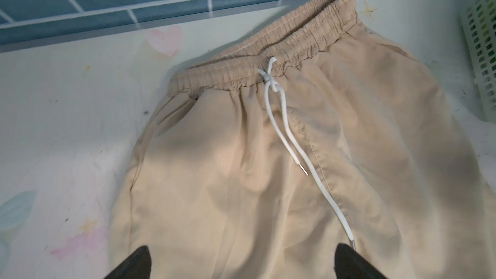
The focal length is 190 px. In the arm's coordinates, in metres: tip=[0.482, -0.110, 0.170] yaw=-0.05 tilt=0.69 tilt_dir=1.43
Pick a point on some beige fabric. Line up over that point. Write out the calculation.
Beige fabric: at (235, 221)
Going straight down, the gripper lands at: (230, 213)
Gap right in the picture ≈ 0.005 m
Gap up in the picture ≈ -0.010 m
Picture right, in the arm's axes = (cos(yaw), sin(yaw)) = (cos(-0.05), sin(-0.05)) = (0.999, -0.050)
Picture up, in the arm's axes = (-sin(yaw), cos(yaw)) = (0.050, 0.999)
Move = gap right · picture right + gap up · picture up = 0.005 · (0.999, -0.050) + (-0.010) · (0.050, 0.999) = (0.004, -0.010) m
New position = tip + move = (0.482, -0.110) + (0.004, -0.010) = (0.486, -0.120) m
Distance to move = √(0.004² + (-0.010)²) = 0.011 m
Lined up before the move (within 0.02 m)? 0.011 < 0.02, so yes
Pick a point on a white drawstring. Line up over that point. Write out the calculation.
White drawstring: at (270, 81)
Going straight down, the gripper lands at: (230, 213)
Gap right in the picture ≈ 0.054 m
Gap up in the picture ≈ 0.167 m
Picture right, in the arm's axes = (cos(yaw), sin(yaw)) = (cos(-0.05), sin(-0.05)) = (0.999, -0.050)
Picture up, in the arm's axes = (-sin(yaw), cos(yaw)) = (0.050, 0.999)
Move = gap right · picture right + gap up · picture up = 0.054 · (0.999, -0.050) + 0.167 · (0.050, 0.999) = (0.062, 0.164) m
New position = tip + move = (0.482, -0.110) + (0.062, 0.164) = (0.544, 0.054) m
Distance to move = √(0.062² + 0.164²) = 0.175 m
Lined up before the move (within 0.02 m)? 0.175 ≥ 0.02, so no
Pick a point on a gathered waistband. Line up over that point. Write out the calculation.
Gathered waistband: at (300, 34)
Going straight down, the gripper lands at: (230, 213)
Gap right in the picture ≈ 0.109 m
Gap up in the picture ≈ 0.253 m
Picture right, in the arm's axes = (cos(yaw), sin(yaw)) = (cos(-0.05), sin(-0.05)) = (0.999, -0.050)
Picture up, in the arm's axes = (-sin(yaw), cos(yaw)) = (0.050, 0.999)
Move = gap right · picture right + gap up · picture up = 0.109 · (0.999, -0.050) + 0.253 · (0.050, 0.999) = (0.122, 0.247) m
New position = tip + move = (0.482, -0.110) + (0.122, 0.247) = (0.604, 0.137) m
Distance to move = √(0.122² + 0.247²) = 0.275 m
Lined up before the move (within 0.02 m)? 0.275 ≥ 0.02, so no
